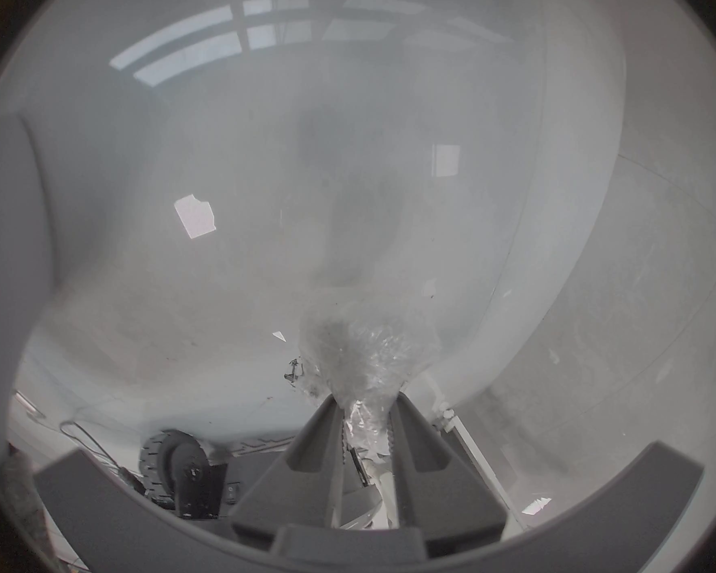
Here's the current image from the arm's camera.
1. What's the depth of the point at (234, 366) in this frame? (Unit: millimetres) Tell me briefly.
That's 191 millimetres.
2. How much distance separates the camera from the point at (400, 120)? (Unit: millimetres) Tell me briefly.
Estimated at 115 millimetres.
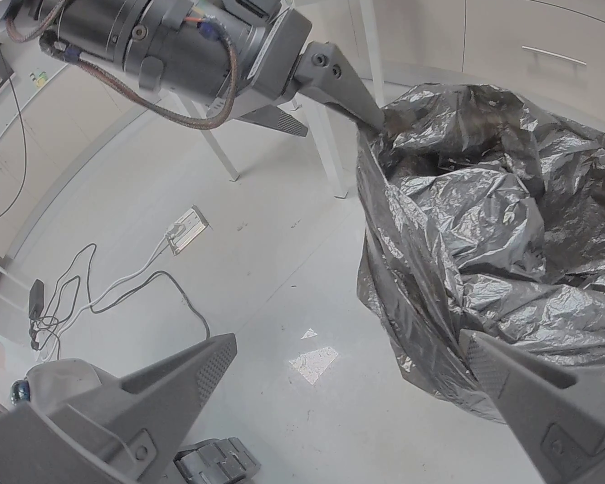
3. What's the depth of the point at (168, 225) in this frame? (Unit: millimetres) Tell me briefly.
That's 656 millimetres.
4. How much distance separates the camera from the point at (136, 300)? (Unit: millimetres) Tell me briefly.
Estimated at 540 millimetres.
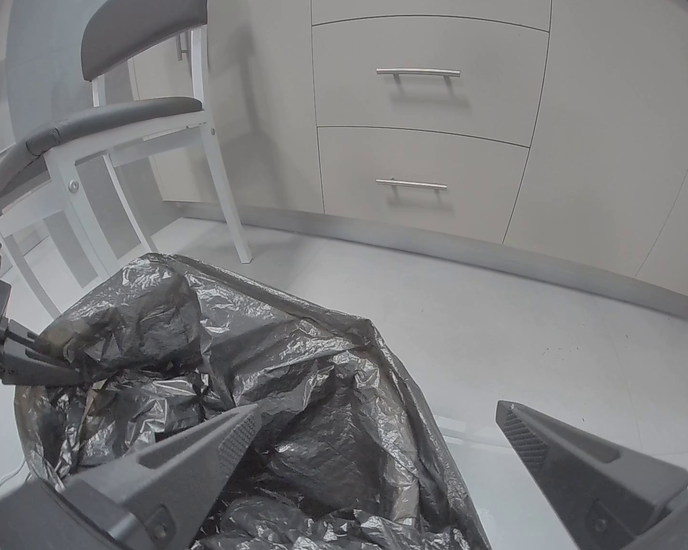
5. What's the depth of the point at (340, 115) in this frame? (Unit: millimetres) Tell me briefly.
That's 487 millimetres.
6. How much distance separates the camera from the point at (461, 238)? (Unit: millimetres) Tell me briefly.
Estimated at 597 millimetres.
